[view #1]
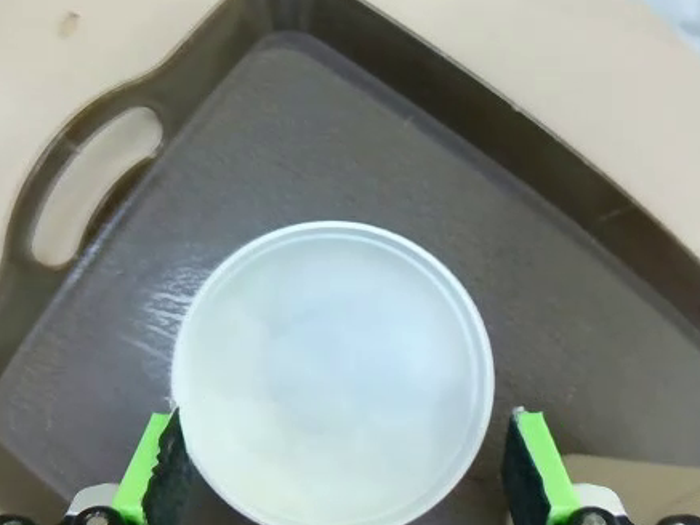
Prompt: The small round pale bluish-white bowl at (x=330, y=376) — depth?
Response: In camera coordinates, the small round pale bluish-white bowl at (x=330, y=376) has a depth of 23.0cm.

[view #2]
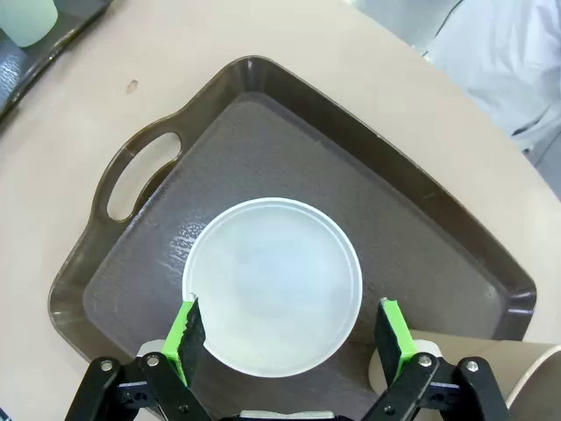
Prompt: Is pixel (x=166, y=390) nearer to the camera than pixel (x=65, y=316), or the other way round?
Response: Pixel (x=65, y=316) and pixel (x=166, y=390) differ in depth, and the closer of them is pixel (x=166, y=390).

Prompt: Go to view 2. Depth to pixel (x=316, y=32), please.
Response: Along the camera's viewing axis, pixel (x=316, y=32) is 29.4cm out.

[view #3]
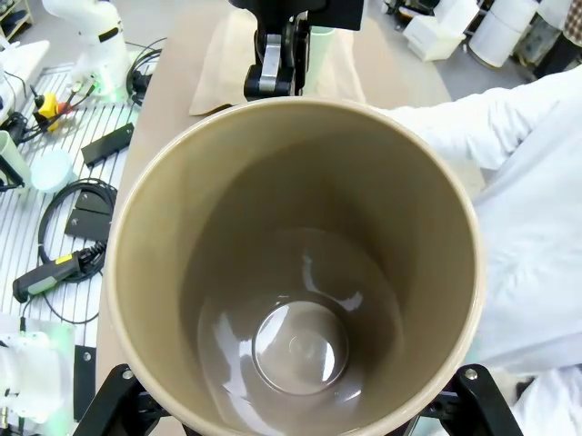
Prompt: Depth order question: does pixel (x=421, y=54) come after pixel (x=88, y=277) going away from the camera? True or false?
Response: true

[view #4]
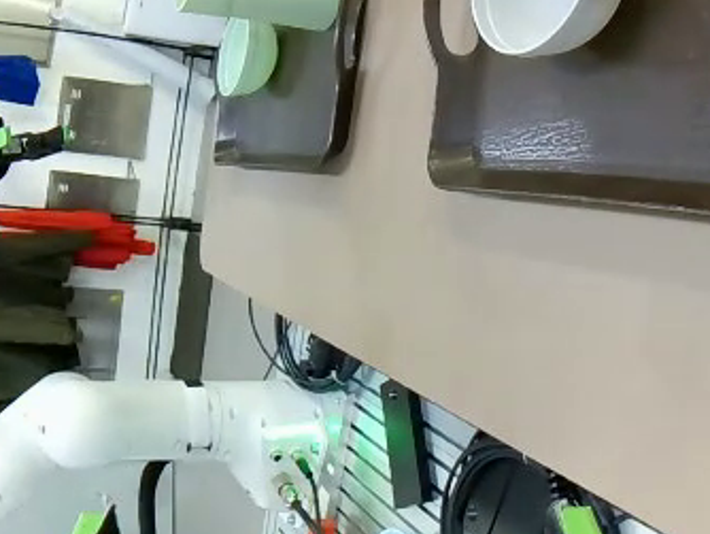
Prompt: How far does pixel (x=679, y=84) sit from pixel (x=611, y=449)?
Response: The segment joining pixel (x=611, y=449) and pixel (x=679, y=84) has a length of 20.1cm.

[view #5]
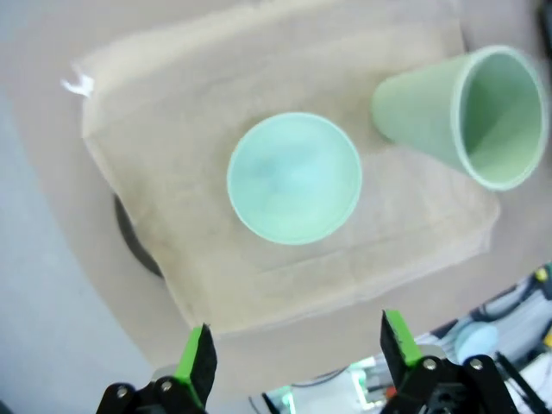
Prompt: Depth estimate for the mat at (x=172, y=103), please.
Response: The mat at (x=172, y=103) lies at roughly 27.6cm from the camera.

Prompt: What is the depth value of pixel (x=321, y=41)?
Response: Along the camera's viewing axis, pixel (x=321, y=41) is 27.4cm out.

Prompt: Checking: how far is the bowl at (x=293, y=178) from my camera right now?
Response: Judging by eye, the bowl at (x=293, y=178) is 29.6cm from the camera.

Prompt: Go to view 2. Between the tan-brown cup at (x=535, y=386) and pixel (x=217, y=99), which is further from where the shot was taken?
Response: Given pixel (x=217, y=99) and the tan-brown cup at (x=535, y=386), the farther one from the lens is pixel (x=217, y=99).

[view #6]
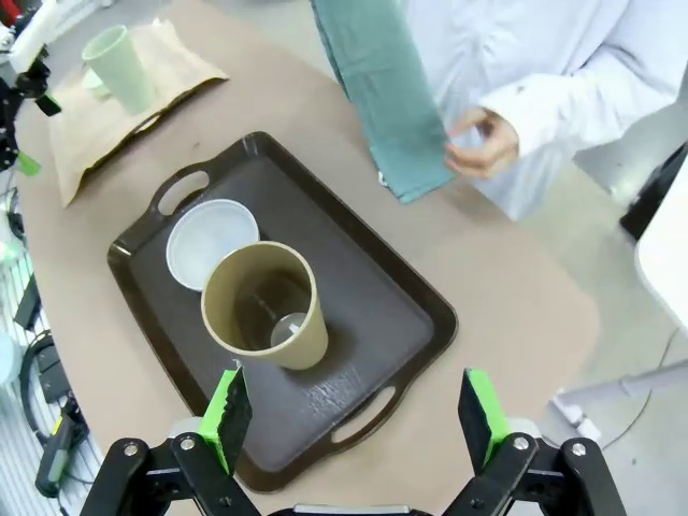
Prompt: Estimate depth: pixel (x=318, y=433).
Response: Measured from the camera, pixel (x=318, y=433) is 38.4cm away.

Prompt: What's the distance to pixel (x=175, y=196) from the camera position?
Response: Pixel (x=175, y=196) sits 50.7cm from the camera.

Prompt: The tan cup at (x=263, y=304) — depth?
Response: The photo places the tan cup at (x=263, y=304) at a depth of 39.3cm.

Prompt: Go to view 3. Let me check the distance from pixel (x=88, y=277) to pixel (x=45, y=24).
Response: Measured point to point, pixel (x=88, y=277) and pixel (x=45, y=24) are 313.8cm apart.

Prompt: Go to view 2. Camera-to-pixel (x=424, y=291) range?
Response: Looking through the camera, pixel (x=424, y=291) is about 26.2cm away.

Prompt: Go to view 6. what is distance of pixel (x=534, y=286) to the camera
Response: Looking through the camera, pixel (x=534, y=286) is about 42.7cm away.

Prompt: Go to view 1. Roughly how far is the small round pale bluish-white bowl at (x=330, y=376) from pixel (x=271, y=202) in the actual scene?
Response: The small round pale bluish-white bowl at (x=330, y=376) and pixel (x=271, y=202) sit about 8.4cm from each other.

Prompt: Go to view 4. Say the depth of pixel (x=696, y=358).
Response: In camera coordinates, pixel (x=696, y=358) has a depth of 36.0cm.

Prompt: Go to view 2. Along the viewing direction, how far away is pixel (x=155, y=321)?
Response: Pixel (x=155, y=321) appears at a camera distance of 22.8cm.

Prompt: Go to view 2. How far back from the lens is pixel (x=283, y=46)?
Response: Looking through the camera, pixel (x=283, y=46) is about 28.5cm away.

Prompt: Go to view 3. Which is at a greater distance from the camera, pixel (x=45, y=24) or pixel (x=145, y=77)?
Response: For pixel (x=45, y=24) versus pixel (x=145, y=77), the deeper object is pixel (x=45, y=24).

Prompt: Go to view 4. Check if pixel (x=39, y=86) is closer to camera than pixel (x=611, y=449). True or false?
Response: false

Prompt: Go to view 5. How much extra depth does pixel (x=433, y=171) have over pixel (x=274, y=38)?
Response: The depth gap between pixel (x=274, y=38) and the farther pixel (x=433, y=171) is 7.6cm.

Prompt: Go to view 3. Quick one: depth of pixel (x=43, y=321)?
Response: The camera depth at pixel (x=43, y=321) is 50.5cm.

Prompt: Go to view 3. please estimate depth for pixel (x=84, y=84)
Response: Pixel (x=84, y=84) lies at roughly 71.2cm from the camera.

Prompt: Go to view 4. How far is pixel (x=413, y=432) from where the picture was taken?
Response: Seen from the camera, pixel (x=413, y=432) lies at a depth of 83.6cm.

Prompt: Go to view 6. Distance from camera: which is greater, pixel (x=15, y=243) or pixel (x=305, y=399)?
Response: Comparing pixel (x=305, y=399) and pixel (x=15, y=243), the more distant object is pixel (x=15, y=243).

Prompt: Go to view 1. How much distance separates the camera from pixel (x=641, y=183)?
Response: Along the camera's viewing axis, pixel (x=641, y=183) is 29.3cm out.

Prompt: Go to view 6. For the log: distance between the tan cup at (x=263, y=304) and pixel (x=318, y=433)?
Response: As the crow flies, the tan cup at (x=263, y=304) to pixel (x=318, y=433) is 14.7cm.

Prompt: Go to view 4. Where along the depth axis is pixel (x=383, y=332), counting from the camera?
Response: The camera's distance to pixel (x=383, y=332) comes out to 64.5cm.

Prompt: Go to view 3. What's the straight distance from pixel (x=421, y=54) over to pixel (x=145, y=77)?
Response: The vector from pixel (x=421, y=54) to pixel (x=145, y=77) has a length of 224.3cm.

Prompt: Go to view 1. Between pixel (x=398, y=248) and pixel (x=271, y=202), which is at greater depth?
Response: Of pixel (x=398, y=248) and pixel (x=271, y=202), the one with the larger depth is pixel (x=271, y=202).

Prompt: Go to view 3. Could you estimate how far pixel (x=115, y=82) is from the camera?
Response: In camera coordinates, pixel (x=115, y=82) has a depth of 75.3cm.

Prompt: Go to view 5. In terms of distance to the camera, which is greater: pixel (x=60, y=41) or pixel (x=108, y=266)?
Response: Between pixel (x=60, y=41) and pixel (x=108, y=266), the object deeper in the scene is pixel (x=108, y=266).

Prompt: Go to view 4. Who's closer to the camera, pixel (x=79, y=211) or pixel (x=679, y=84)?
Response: Weighing pixel (x=79, y=211) against pixel (x=679, y=84) for camera distance, the nearer is pixel (x=679, y=84).

